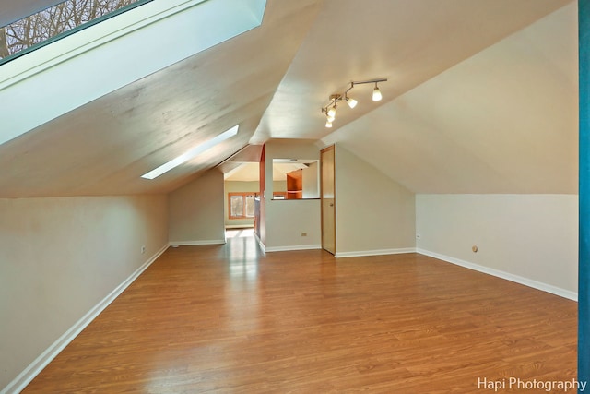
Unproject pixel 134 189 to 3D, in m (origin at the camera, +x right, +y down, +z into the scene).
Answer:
(-2.18, -0.10, 3.49)

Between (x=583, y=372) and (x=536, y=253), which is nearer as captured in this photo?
(x=583, y=372)

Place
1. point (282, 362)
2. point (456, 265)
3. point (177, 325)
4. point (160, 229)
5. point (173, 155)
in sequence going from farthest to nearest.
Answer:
point (160, 229)
point (456, 265)
point (173, 155)
point (177, 325)
point (282, 362)

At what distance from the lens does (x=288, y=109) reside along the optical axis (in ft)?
10.3

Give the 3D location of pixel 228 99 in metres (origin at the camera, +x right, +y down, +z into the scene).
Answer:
(-0.55, -0.81, 2.12)

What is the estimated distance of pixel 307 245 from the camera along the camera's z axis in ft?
18.4

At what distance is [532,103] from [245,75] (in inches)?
91.9

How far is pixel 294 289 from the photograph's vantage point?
3295mm

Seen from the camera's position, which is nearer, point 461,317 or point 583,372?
point 583,372

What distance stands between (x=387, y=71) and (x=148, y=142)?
2.07 meters

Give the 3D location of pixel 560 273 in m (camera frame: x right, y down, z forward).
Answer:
(3.06, 0.88, 2.97)

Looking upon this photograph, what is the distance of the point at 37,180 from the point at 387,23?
2.32m

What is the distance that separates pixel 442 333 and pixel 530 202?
7.48 ft

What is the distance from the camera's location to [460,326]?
2350mm

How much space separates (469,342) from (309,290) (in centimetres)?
171

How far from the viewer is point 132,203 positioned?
12.3 ft

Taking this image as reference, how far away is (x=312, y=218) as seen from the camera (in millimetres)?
5605

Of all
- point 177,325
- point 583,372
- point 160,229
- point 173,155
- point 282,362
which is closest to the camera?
point 583,372

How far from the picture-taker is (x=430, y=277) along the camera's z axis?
146 inches

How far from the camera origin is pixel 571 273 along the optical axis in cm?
287

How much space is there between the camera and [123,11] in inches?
40.6

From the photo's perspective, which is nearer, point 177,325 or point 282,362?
point 282,362

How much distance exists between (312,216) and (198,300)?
3.11 m
